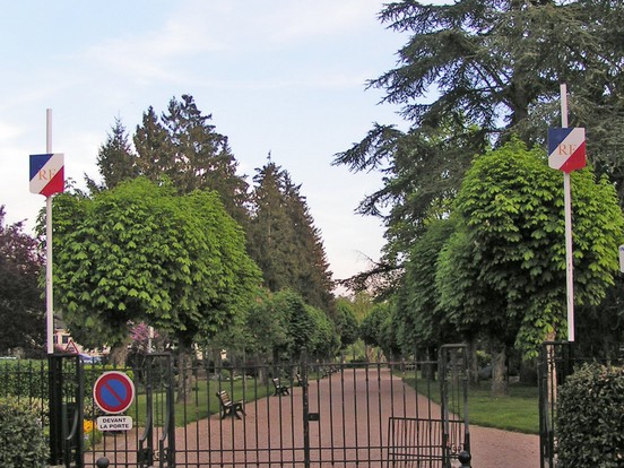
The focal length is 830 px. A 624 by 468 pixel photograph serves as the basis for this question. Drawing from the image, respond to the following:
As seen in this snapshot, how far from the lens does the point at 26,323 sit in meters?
43.3

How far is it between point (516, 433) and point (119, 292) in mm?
11103

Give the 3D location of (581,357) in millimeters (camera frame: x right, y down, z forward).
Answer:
(3297, 1513, 10062)

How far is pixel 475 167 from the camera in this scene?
2376cm

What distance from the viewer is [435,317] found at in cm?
3662

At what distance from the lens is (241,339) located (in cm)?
4074

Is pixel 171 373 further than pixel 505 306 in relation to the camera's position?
No

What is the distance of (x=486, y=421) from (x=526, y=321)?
3394mm

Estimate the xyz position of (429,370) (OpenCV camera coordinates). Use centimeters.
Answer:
(149, 173, 1050)

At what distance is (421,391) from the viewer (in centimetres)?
4112

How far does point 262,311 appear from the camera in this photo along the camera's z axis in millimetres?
44707

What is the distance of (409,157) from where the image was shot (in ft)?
113

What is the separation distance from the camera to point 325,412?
27360 millimetres

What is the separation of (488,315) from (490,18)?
39.2 feet

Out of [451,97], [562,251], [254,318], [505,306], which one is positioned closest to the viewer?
[562,251]

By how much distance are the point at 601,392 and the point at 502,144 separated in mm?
24498

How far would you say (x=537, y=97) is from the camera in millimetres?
33361

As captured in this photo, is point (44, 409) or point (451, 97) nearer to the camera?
point (44, 409)

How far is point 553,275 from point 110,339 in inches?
505

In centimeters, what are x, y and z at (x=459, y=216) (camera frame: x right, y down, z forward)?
(459, -54, 2579)

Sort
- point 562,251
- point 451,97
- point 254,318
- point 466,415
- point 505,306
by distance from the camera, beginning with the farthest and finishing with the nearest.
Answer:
point 254,318 → point 451,97 → point 505,306 → point 562,251 → point 466,415

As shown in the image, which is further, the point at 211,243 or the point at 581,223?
the point at 211,243

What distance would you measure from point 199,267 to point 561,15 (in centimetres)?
1553
